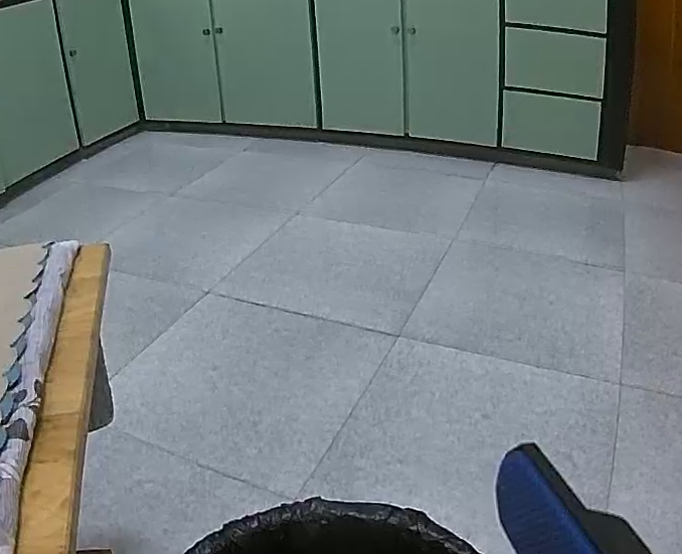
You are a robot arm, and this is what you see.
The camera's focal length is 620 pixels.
In this picture, how far from the camera is the spot at pixel (109, 407)?
[a] 0.51 meters [b] 0.78 meters [c] 0.34 meters [d] 1.18 meters
Answer:
[b] 0.78 meters
Work out how far the spot at pixel (323, 116) is from the camera's viewpoint.
[a] 0.75 meters [b] 2.39 meters [c] 1.34 meters
Answer:
[b] 2.39 meters
Which would the camera see as farther away: the spot at pixel (369, 112) or the spot at pixel (664, 476)?
[a] the spot at pixel (664, 476) [b] the spot at pixel (369, 112)
Answer:
[b] the spot at pixel (369, 112)
Tell me the distance between the spot at pixel (664, 476) and the spot at pixel (456, 462).
[a] 0.77 meters [b] 1.10 meters [c] 0.38 meters [d] 0.54 meters
Answer:
[c] 0.38 meters
